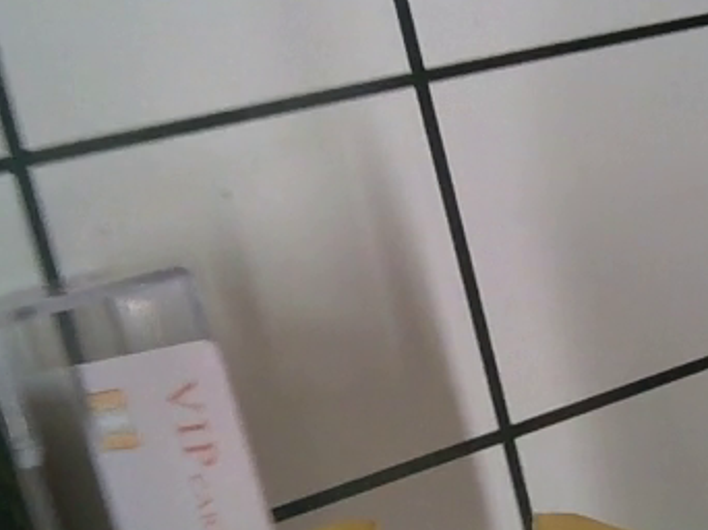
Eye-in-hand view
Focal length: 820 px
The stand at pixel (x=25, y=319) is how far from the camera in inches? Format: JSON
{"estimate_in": 7.7}

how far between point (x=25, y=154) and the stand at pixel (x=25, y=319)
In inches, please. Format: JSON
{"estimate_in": 1.5}

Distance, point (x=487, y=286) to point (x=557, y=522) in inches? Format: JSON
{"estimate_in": 5.5}

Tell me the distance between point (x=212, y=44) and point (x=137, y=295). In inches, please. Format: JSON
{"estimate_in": 2.5}

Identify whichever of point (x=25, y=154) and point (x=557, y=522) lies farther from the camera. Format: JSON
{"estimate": "point (x=25, y=154)"}

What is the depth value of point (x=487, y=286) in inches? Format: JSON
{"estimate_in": 8.7}

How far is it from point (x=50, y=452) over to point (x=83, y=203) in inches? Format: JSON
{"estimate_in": 2.6}

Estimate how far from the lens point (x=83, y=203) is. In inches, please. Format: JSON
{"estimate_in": 7.9}

